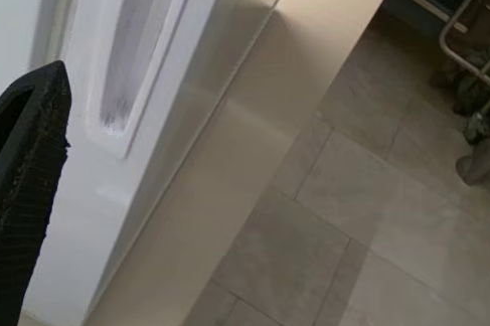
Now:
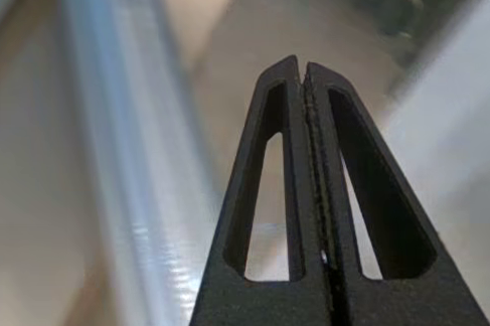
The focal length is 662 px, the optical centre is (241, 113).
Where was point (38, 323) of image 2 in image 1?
[211, 245]
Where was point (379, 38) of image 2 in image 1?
[453, 116]
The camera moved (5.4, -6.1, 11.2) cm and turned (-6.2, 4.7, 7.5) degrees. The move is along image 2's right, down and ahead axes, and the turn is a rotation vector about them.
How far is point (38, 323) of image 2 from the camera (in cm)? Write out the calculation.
In image 1: (211, 245)
Lens distortion: small
With the camera's turn undone = (211, 245) rotated by (6.2, -4.7, -7.5) degrees = (170, 179)
Shift in y = 179 - 323 = -144 px
Pixels from centre = 179 - 113 = 66 px
Depth = (focal length × move down - pixels from centre × move ahead) / shift = (662 × (-6.1) - 66 × 11.2) / (-144) = (-4038.2 - 739.2) / (-144) = -4777.4 / (-144) = 33.2 cm
